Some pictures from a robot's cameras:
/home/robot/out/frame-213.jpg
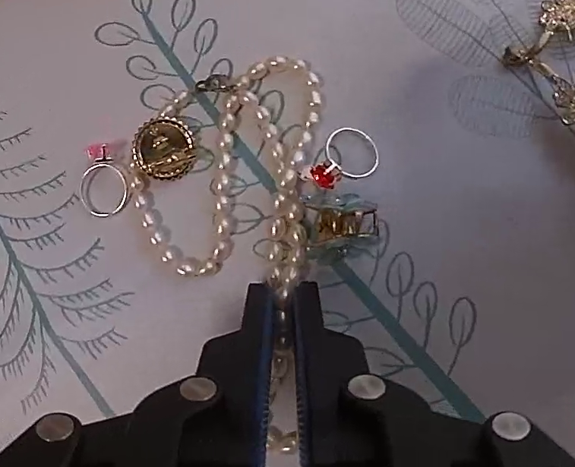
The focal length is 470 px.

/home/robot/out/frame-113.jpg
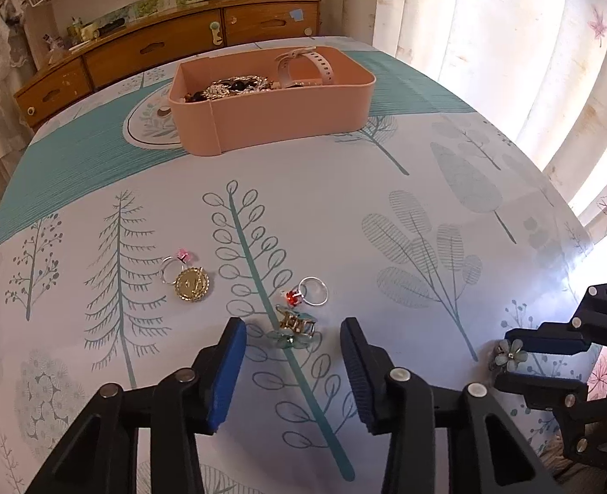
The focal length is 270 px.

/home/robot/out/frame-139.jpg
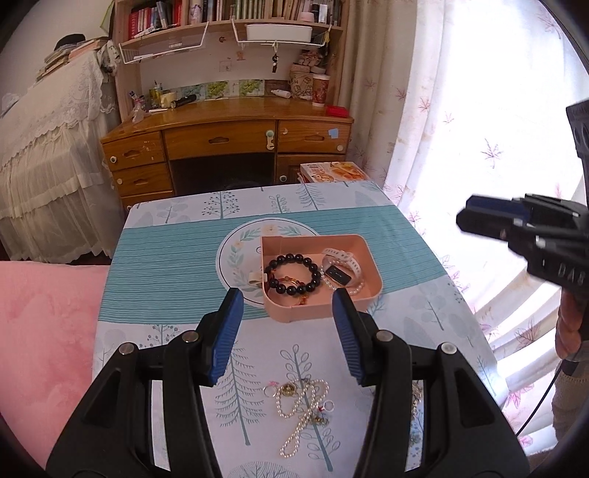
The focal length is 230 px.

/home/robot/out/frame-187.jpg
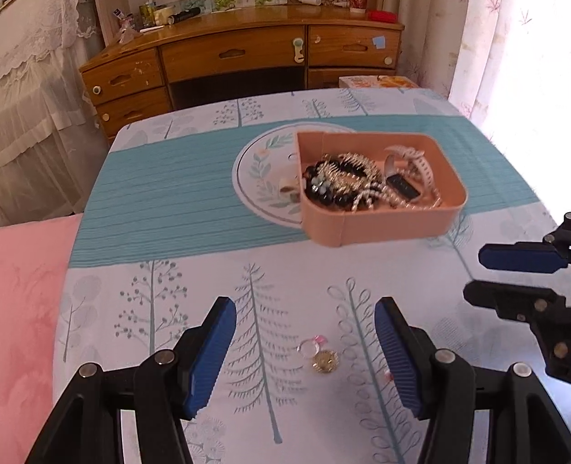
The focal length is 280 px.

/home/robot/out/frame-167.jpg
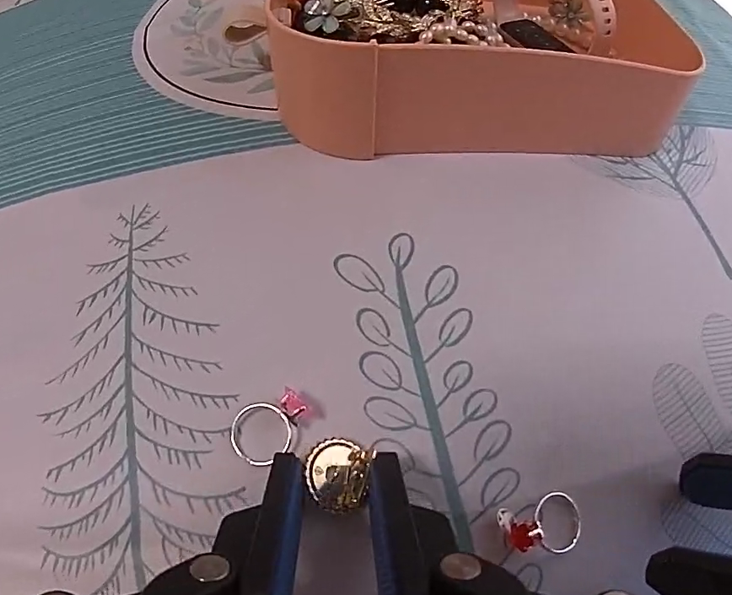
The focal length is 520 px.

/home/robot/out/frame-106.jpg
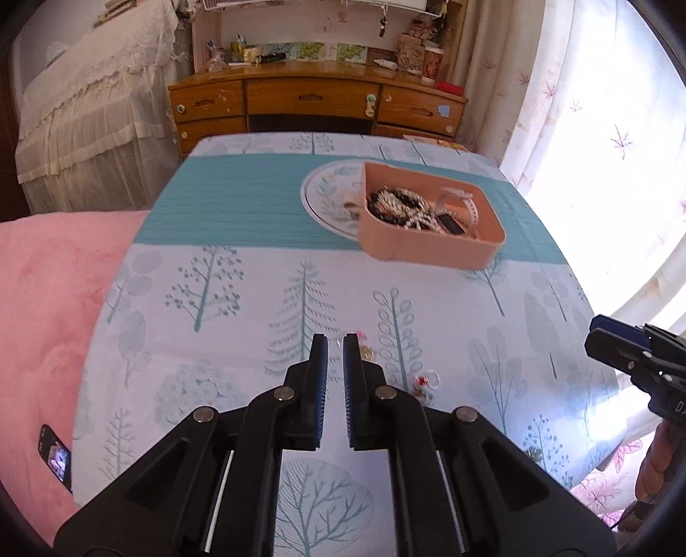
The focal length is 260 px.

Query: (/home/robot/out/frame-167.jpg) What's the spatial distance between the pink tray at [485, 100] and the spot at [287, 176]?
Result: 0.074m
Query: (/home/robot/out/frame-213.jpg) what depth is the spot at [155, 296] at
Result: 0.135m
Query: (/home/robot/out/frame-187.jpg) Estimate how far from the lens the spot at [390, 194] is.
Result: 0.300m
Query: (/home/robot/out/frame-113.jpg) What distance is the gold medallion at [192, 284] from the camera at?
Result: 0.135m
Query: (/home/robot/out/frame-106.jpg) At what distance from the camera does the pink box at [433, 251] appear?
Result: 0.267m
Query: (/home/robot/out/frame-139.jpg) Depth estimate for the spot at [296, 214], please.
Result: 0.483m
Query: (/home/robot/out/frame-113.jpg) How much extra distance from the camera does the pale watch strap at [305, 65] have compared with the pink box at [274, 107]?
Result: 0.085m
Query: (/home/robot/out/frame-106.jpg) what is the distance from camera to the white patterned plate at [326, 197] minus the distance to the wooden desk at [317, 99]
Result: -0.465m
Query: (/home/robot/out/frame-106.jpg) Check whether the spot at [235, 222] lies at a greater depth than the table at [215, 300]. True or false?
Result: True
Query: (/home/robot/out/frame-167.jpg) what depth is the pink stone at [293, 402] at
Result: 0.135m
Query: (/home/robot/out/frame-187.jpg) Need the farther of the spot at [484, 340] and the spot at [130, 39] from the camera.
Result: The spot at [130, 39]
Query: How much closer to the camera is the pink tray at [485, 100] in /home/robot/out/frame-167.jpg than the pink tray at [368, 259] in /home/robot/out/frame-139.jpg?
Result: 0.191m
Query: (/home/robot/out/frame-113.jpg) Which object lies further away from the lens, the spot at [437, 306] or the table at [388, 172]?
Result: The table at [388, 172]
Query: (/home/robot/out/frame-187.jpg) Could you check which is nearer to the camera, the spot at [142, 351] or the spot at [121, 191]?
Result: The spot at [142, 351]
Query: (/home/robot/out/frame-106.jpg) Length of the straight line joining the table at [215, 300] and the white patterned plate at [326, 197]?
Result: 0.200m
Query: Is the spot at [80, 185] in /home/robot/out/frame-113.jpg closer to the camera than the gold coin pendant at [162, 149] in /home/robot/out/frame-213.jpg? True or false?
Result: False
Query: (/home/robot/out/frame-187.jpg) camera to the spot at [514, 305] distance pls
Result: 0.104m
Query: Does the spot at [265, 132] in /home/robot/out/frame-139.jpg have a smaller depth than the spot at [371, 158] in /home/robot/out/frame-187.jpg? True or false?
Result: False
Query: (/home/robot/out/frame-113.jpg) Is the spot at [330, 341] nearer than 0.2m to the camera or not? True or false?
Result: True
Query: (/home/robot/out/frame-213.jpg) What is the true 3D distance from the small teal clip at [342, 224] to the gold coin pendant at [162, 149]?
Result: 0.059m
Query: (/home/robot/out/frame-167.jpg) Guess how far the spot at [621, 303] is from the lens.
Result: 0.156m
